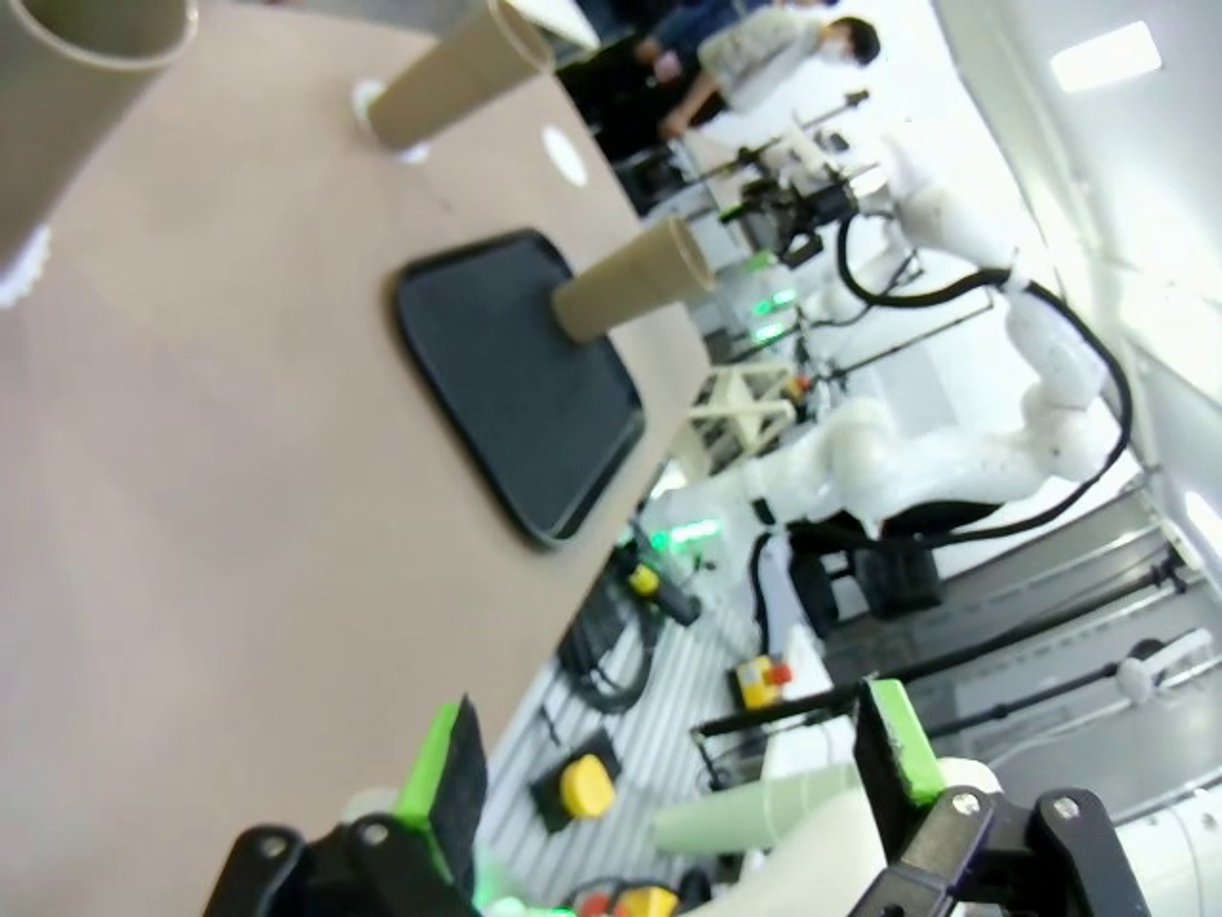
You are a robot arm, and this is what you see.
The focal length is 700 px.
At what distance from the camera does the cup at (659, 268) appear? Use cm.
67.1 cm.
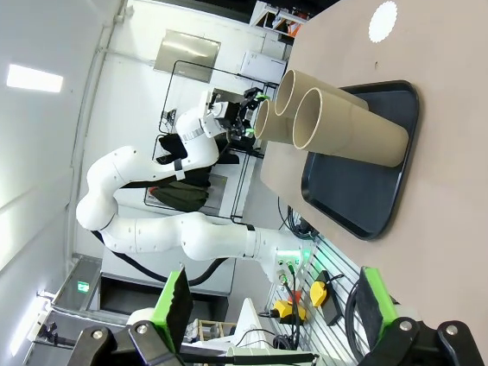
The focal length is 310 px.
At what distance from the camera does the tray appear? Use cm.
54.3 cm.
